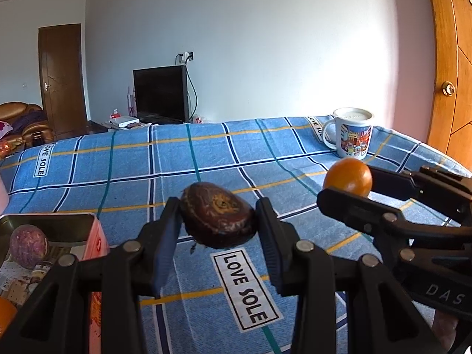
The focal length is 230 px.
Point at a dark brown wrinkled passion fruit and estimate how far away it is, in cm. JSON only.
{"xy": [219, 219], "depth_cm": 10.1}
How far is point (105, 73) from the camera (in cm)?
300.5
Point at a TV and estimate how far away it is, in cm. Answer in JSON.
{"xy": [160, 88], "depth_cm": 180.7}
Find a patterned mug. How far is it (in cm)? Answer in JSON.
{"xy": [354, 123], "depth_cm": 39.1}
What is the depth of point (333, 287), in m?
0.054
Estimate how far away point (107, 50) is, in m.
2.777
